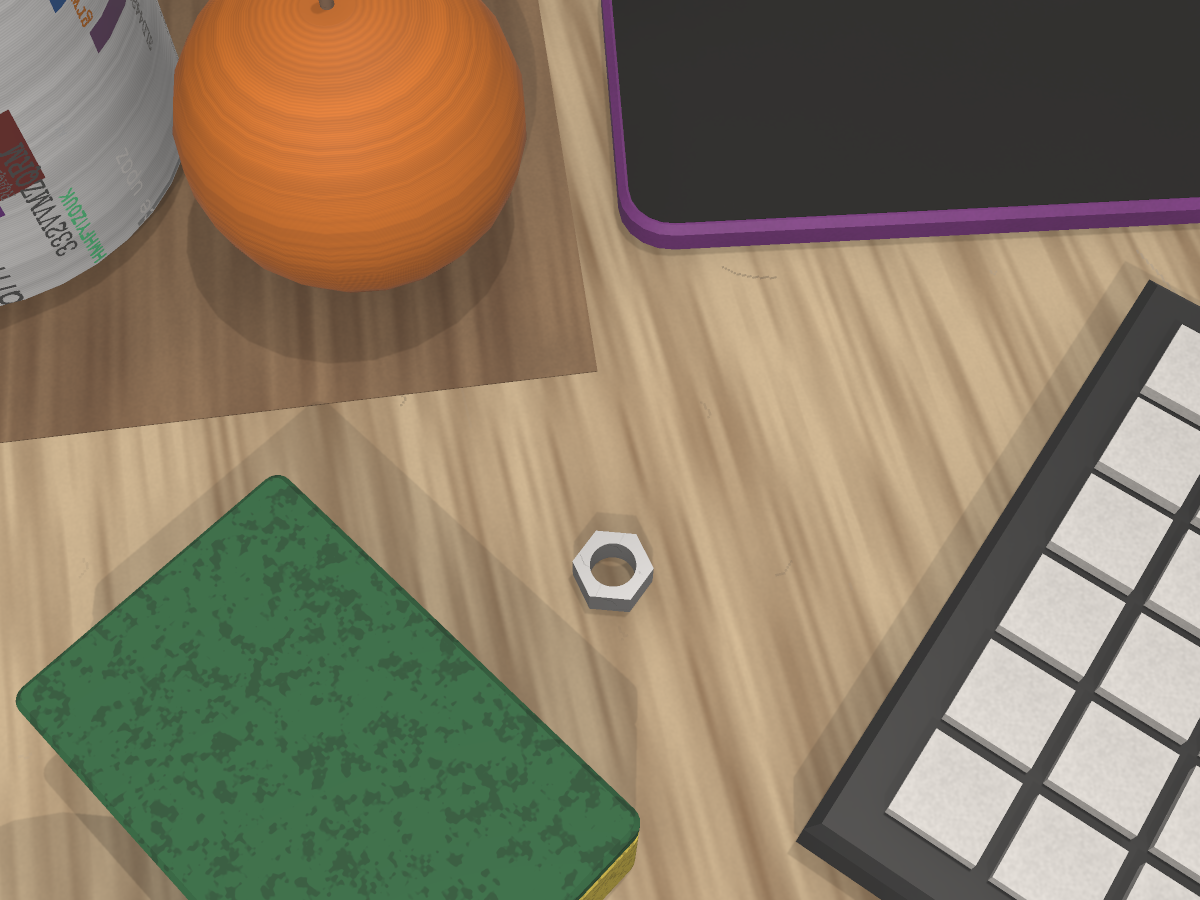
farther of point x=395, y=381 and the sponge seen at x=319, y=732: Point x=395, y=381.
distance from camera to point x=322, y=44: 9.9 inches.
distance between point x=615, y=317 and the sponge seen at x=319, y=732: 4.3 inches.
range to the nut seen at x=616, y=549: 10.7 inches.
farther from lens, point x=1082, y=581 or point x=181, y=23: Point x=181, y=23.
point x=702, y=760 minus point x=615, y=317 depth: -1.6 inches.
